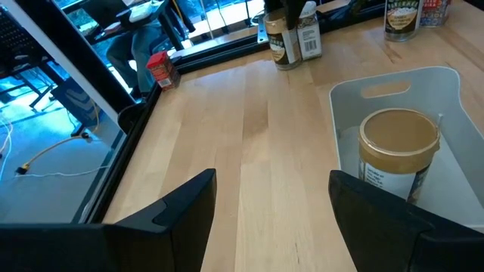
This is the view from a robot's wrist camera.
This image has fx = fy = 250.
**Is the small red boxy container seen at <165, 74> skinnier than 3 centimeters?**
No

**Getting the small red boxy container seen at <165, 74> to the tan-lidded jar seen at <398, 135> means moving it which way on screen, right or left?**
Right

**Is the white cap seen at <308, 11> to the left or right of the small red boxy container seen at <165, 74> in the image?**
Right

